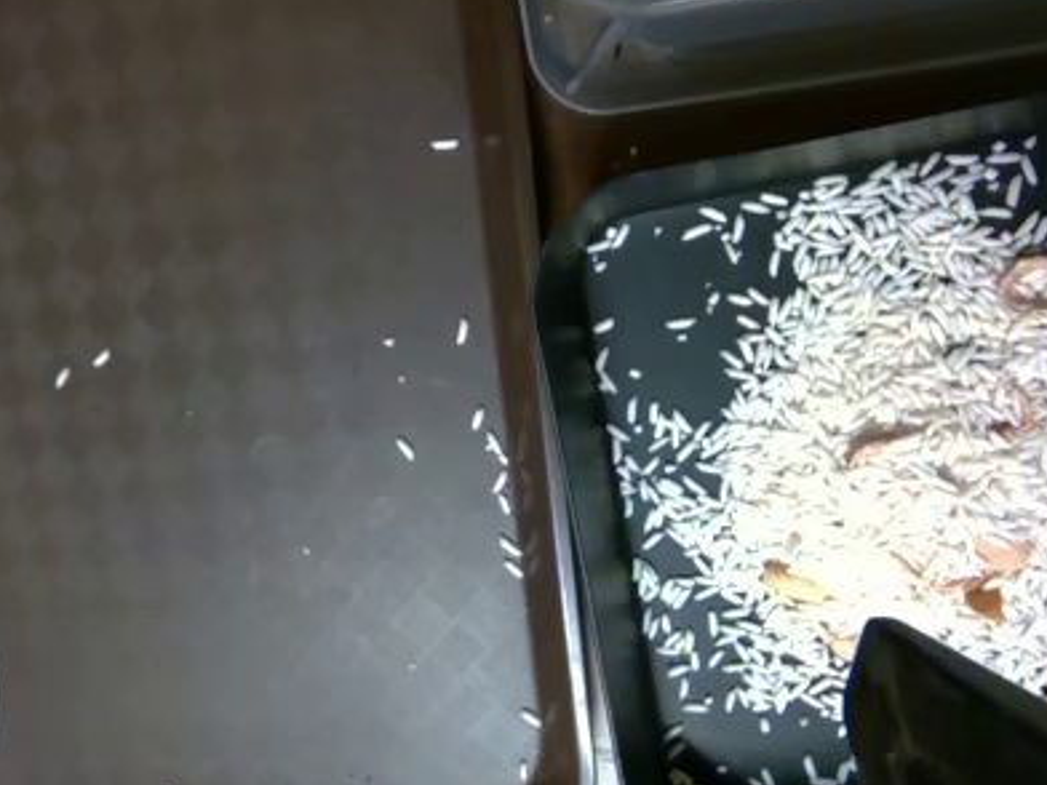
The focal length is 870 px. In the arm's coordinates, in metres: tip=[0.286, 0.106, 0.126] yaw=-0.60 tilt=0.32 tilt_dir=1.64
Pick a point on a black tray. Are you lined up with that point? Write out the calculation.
Black tray: at (650, 201)
Where the gripper would land: (516, 420)
Error right in the image ≈ 0.031 m
Error up in the image ≈ 0.056 m
Image right, in the arm's axes = (cos(yaw), sin(yaw)) = (cos(-0.60), sin(-0.60)) = (0.825, -0.565)
Image up, in the arm's axes = (-sin(yaw), cos(yaw)) = (0.565, 0.825)
Move = error right × image right + error up × image up = 0.031 × (0.825, -0.565) + 0.056 × (0.565, 0.825) = (0.057, 0.029) m
Goal = tip + move = (0.286, 0.106) + (0.057, 0.029) = (0.343, 0.135) m
Distance to move = √(0.057² + 0.029²) = 0.064 m
Lined up (within 0.02 m)? 0.064 ≥ 0.02, so no
